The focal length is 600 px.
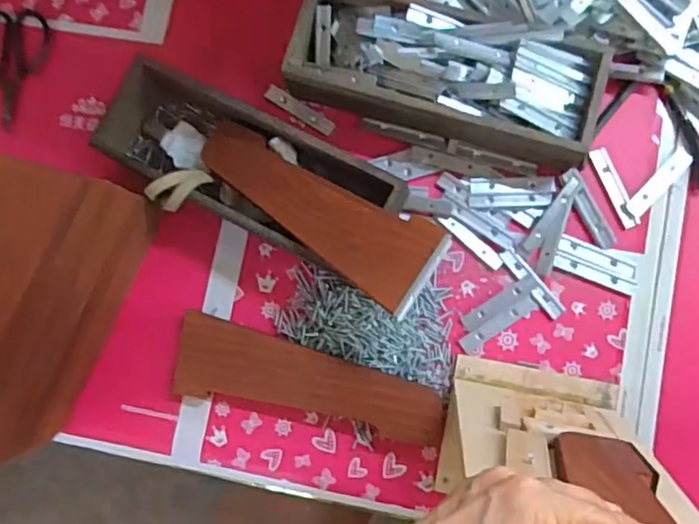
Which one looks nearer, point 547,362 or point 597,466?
point 597,466

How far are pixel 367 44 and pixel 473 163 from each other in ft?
0.49

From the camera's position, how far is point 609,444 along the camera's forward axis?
406 millimetres

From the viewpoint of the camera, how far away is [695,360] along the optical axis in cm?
54.9

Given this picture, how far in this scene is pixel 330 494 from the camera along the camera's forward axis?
1.822 feet

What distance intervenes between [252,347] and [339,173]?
18.4 centimetres

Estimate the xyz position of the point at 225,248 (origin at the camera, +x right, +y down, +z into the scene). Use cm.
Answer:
(-12.2, -1.3, 59.2)

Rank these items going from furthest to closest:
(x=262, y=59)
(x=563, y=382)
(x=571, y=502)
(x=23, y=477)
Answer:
(x=23, y=477) > (x=262, y=59) > (x=563, y=382) > (x=571, y=502)

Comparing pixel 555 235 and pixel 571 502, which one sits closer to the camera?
pixel 571 502

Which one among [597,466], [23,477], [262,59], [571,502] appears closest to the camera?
[571,502]

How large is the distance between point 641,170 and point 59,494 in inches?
49.42

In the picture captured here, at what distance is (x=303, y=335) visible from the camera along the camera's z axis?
1.860 ft

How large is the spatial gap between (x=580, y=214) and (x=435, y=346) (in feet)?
0.60

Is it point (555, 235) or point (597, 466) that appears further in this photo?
point (555, 235)

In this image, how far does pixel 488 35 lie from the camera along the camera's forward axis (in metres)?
0.53

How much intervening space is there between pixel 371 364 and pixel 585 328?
20.2 centimetres

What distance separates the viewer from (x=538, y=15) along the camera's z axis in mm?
542

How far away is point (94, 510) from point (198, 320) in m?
0.91

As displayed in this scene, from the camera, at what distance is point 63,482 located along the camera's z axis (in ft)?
4.13

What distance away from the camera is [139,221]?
555 mm

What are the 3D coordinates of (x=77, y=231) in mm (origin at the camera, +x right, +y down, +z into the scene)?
(-212, -24, 467)

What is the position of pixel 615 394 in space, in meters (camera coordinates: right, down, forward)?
(0.240, 0.120, 0.541)

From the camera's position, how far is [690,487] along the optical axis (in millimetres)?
535
